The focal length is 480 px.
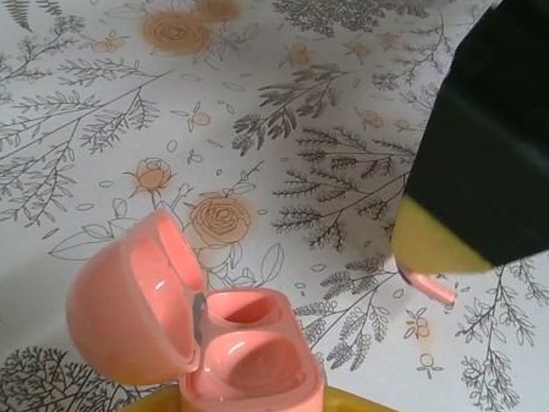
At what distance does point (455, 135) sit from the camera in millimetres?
135

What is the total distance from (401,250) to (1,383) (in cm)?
14.5

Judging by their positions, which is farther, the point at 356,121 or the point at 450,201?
the point at 356,121

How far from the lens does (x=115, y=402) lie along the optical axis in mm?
155

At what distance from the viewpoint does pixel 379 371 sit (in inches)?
7.30

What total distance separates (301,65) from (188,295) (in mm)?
243

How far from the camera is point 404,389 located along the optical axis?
183 millimetres

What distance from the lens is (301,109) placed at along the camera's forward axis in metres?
0.275

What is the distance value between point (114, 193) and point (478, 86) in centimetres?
15.0

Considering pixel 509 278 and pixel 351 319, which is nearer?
pixel 351 319

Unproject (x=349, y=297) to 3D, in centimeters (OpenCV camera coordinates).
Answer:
(3.2, 3.9, 20.4)

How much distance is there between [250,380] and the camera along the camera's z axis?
7.1 centimetres

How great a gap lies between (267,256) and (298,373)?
5.41 inches

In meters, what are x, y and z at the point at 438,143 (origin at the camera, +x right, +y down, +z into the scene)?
(0.046, -0.017, 0.138)

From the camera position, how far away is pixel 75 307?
0.061 m

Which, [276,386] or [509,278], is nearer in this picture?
[276,386]

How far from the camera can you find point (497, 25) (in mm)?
127

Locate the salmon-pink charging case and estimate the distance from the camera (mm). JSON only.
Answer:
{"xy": [251, 402], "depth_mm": 61}
